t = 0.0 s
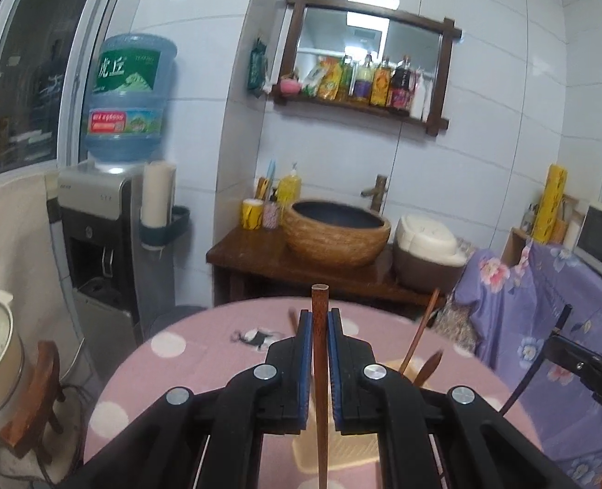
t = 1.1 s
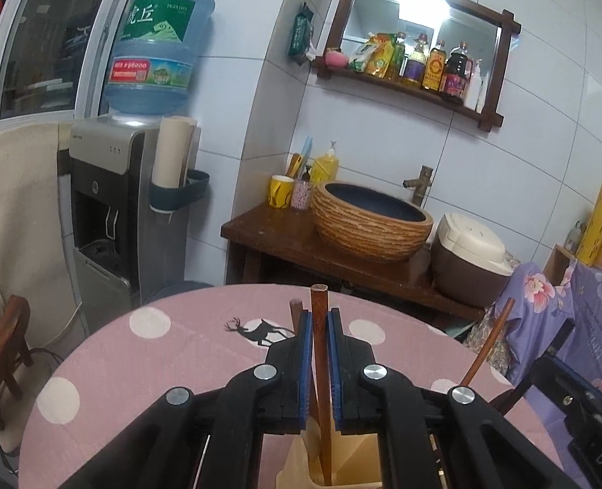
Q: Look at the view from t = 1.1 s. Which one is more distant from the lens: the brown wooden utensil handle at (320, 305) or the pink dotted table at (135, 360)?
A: The more distant is the pink dotted table.
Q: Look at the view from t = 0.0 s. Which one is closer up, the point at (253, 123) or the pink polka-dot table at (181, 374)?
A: The closer one is the pink polka-dot table at (181, 374).
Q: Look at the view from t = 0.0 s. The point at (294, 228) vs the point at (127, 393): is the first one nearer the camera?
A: No
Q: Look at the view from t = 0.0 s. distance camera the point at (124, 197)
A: The depth is 635 millimetres.
